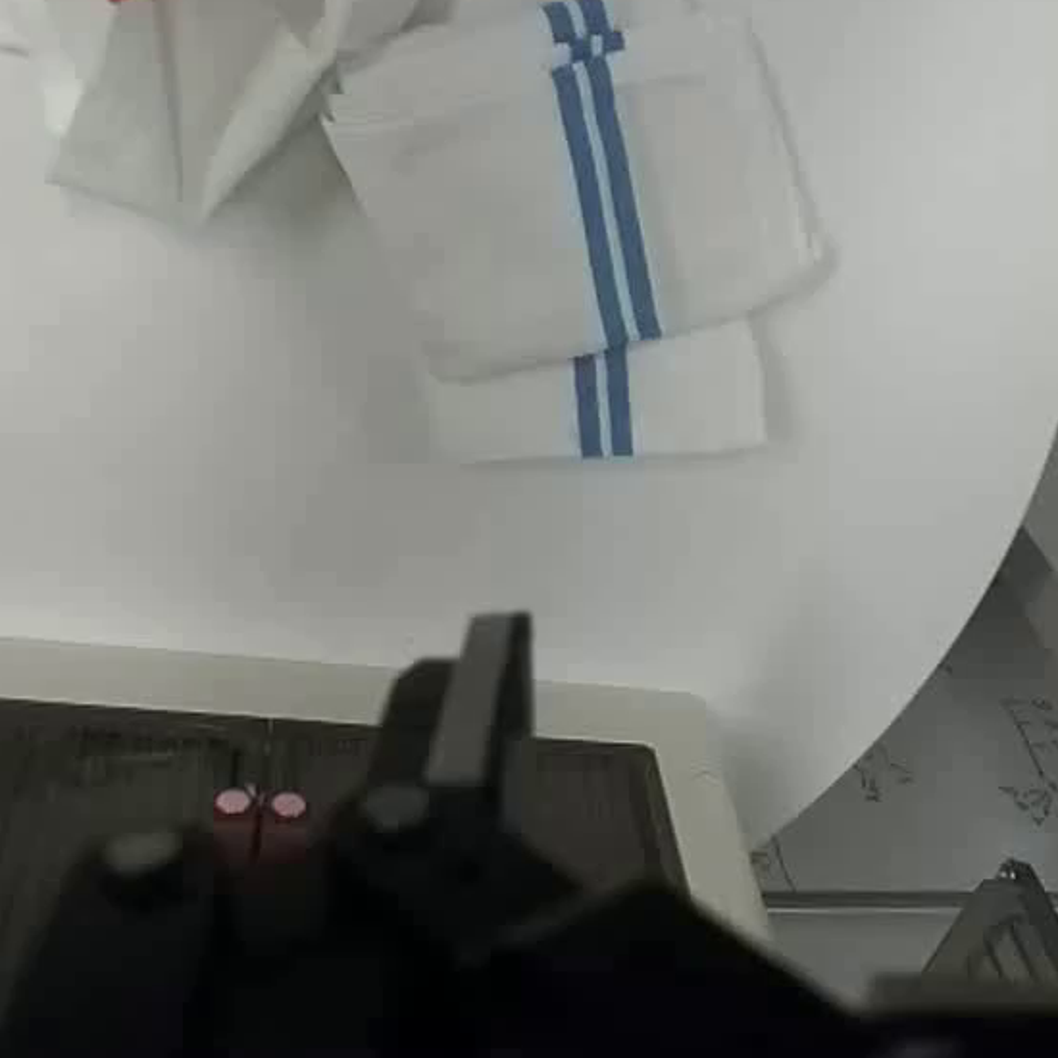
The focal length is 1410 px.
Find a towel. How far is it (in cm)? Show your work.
Location: (562, 151)
Opposite edges: (379, 240), (775, 114)
Size in the image = √((775 - 379)² + (240 - 114)²) = 416 px
True size ≈ 16.6 cm
Depth = focal length · true size / size in the image = 1410 · 16.6 / 416 = 56.3 cm
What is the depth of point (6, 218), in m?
0.599
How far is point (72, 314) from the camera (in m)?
0.622
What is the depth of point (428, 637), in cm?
72.6
